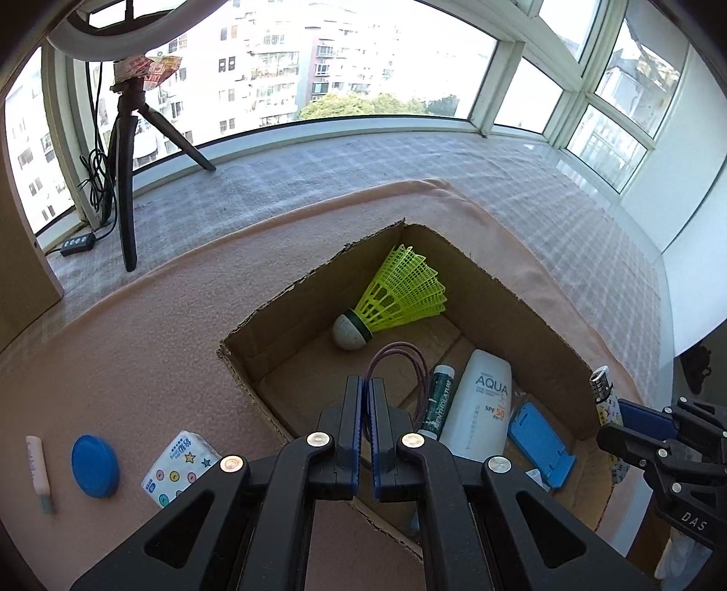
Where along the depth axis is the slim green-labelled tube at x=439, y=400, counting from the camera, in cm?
18.1 centimeters
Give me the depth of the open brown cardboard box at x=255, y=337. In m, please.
0.152 meters
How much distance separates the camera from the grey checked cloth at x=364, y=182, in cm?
35.3 centimeters
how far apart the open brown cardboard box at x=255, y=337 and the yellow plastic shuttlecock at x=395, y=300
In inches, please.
3.7 inches
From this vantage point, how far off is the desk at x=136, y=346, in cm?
17.5 centimeters
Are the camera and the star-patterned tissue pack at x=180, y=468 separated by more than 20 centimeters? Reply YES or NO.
NO
